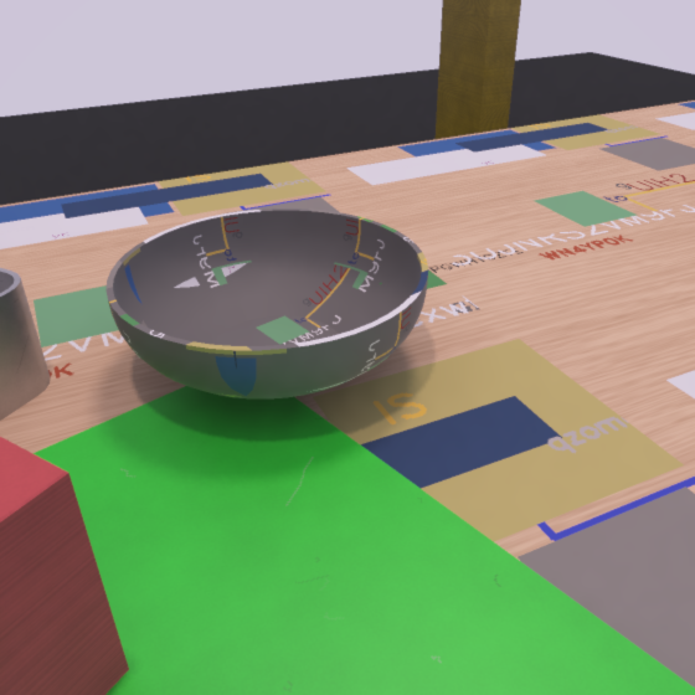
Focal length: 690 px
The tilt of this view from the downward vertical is 58 degrees.
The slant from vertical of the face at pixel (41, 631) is 0 degrees.
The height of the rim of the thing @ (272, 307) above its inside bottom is 5 cm.
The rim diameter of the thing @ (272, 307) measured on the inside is 14 cm.
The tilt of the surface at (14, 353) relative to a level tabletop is 90 degrees.
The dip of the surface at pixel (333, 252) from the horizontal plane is 61 degrees.
